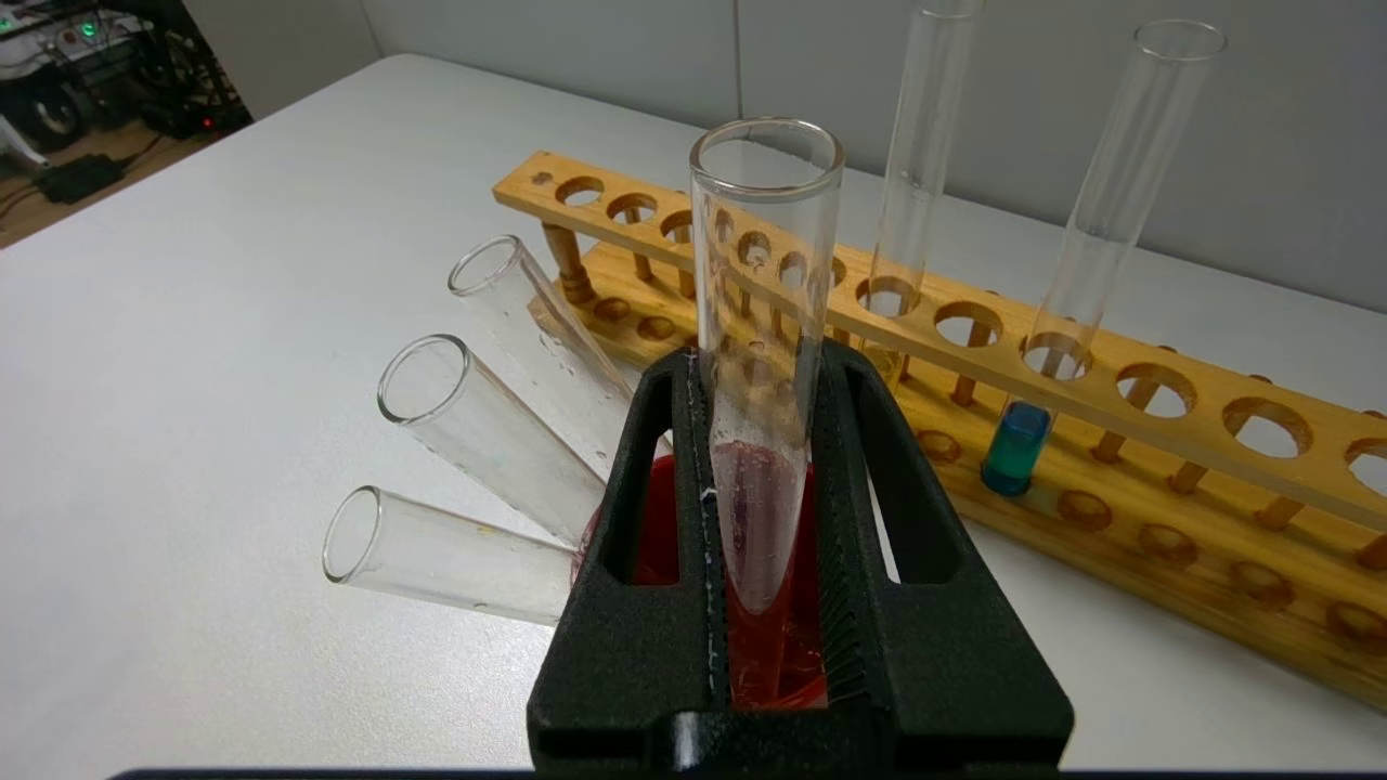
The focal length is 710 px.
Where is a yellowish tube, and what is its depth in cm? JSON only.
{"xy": [917, 164], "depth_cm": 20.0}
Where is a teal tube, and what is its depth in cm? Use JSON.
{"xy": [1093, 216], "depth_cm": 17.8}
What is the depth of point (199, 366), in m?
0.39
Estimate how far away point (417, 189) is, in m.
0.50
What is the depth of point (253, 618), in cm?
28.3
